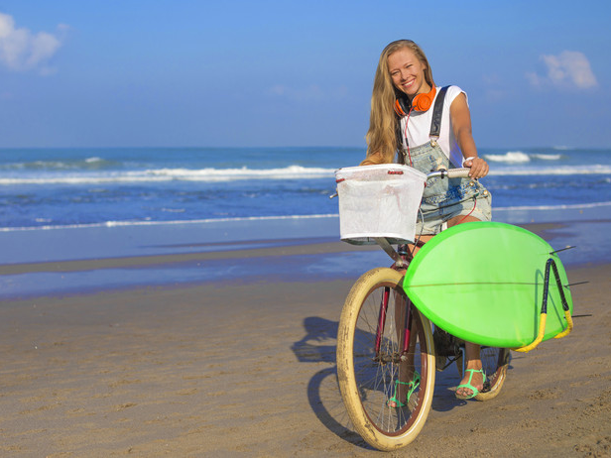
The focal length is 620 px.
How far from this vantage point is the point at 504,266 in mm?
2941

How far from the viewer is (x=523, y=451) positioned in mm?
2885

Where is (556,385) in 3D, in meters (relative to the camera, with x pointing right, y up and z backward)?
(1.56, -0.97, -3.85)

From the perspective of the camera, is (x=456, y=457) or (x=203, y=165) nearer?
(x=456, y=457)

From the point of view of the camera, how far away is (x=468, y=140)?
10.1 feet

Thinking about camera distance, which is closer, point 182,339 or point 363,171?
point 363,171

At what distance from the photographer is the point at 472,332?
2807mm

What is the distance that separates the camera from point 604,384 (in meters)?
3.77

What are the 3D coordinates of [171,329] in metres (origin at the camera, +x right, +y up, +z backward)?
(-1.22, -0.91, -5.64)

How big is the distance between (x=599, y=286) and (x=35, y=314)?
6017mm

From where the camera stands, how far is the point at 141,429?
339cm

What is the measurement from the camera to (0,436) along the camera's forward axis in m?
3.36

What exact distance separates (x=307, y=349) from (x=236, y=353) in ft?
1.85

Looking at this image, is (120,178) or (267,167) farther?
(267,167)

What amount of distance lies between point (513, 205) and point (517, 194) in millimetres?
3256

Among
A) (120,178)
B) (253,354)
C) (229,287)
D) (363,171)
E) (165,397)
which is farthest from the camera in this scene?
(120,178)

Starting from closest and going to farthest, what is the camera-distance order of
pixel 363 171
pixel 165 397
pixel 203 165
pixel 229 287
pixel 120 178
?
pixel 363 171, pixel 165 397, pixel 229 287, pixel 120 178, pixel 203 165

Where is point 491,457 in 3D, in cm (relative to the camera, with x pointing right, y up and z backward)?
(85, -105, -285)

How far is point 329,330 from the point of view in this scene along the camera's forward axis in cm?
550

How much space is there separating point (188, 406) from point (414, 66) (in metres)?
2.34

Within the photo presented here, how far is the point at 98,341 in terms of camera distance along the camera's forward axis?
5293 millimetres

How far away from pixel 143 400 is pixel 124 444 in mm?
668

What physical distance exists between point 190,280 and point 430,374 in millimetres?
5029
